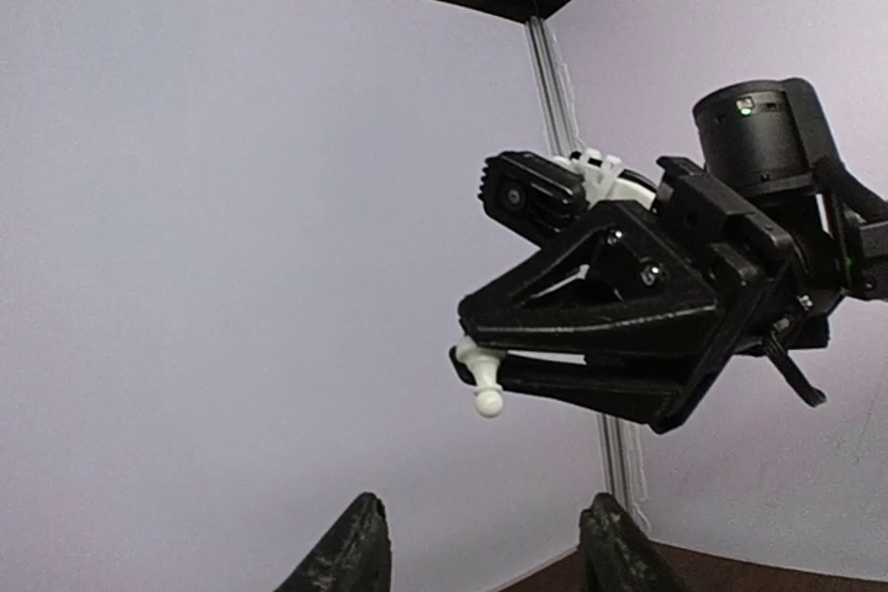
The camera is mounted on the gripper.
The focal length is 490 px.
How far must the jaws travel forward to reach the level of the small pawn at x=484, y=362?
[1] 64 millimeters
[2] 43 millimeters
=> 1
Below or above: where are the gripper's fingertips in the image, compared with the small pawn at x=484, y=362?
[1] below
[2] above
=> 1
